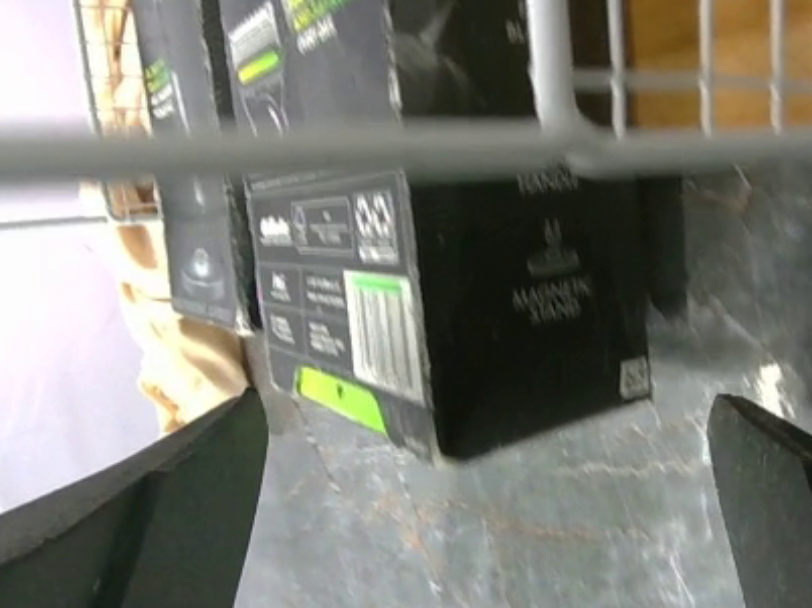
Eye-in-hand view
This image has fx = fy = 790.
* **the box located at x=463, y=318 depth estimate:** 0.147 m
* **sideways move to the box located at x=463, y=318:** left by 0.004 m
